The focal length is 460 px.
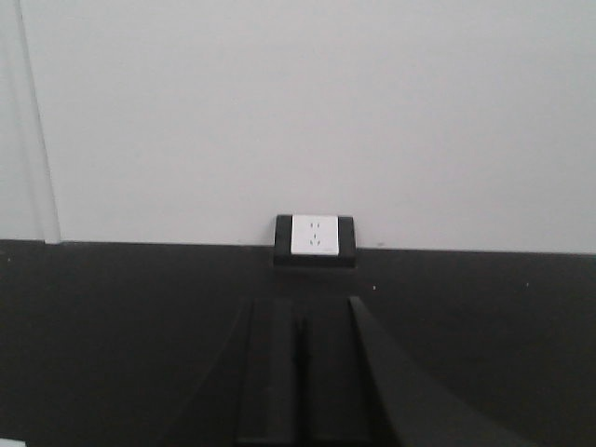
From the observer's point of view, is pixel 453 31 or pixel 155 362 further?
pixel 453 31

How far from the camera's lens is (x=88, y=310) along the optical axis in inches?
26.99

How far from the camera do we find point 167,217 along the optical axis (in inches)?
34.96

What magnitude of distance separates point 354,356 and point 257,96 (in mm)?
751

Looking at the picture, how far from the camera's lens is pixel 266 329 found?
0.332 ft

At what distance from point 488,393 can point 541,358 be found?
113mm

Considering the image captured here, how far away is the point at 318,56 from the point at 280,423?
76.6 centimetres

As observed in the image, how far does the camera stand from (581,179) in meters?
0.851

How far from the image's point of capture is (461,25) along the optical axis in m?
0.762

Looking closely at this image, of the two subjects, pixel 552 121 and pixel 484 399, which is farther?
pixel 552 121

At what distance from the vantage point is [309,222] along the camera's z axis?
2.818ft

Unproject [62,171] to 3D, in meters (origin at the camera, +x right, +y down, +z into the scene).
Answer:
(-0.436, -0.068, 0.857)

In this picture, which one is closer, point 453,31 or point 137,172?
point 453,31

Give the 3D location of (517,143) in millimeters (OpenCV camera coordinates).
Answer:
(391, -116, 829)

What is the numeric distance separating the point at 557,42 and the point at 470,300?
0.450 m

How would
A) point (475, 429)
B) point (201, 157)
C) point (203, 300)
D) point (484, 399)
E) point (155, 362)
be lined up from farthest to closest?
point (201, 157) → point (203, 300) → point (155, 362) → point (484, 399) → point (475, 429)

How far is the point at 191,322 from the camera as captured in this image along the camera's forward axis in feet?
2.172

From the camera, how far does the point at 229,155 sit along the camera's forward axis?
84.3 cm

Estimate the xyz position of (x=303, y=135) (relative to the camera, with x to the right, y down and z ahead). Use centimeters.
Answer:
(0.8, -13.2, 82.9)

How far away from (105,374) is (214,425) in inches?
22.02

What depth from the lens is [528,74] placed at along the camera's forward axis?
2.581 ft

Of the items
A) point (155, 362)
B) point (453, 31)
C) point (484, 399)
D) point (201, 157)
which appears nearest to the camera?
point (484, 399)

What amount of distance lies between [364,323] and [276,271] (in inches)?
28.07
